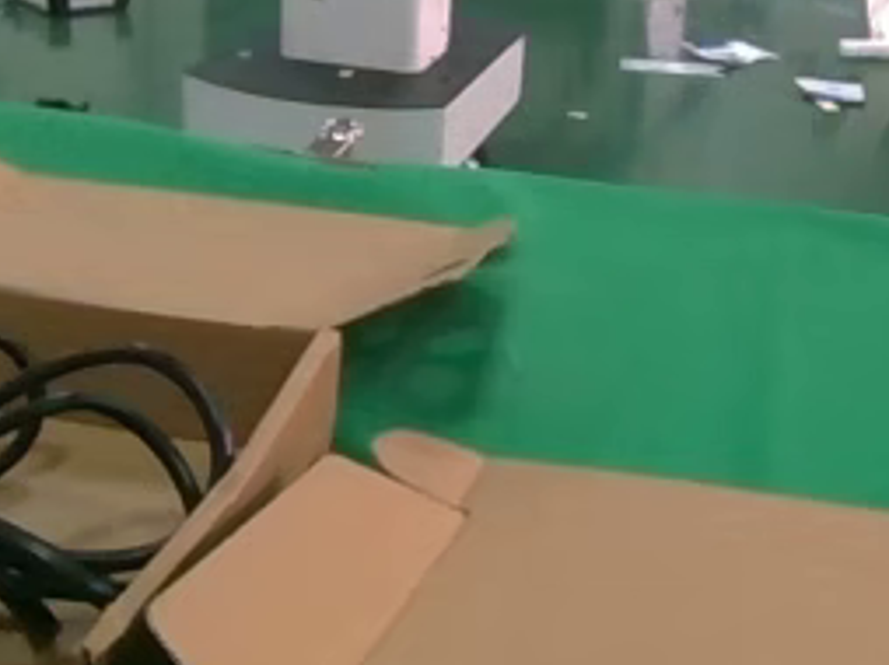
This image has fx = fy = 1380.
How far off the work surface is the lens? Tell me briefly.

The camera is at 11.2 inches.

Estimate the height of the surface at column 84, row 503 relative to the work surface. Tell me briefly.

Its height is 0.0 inches.

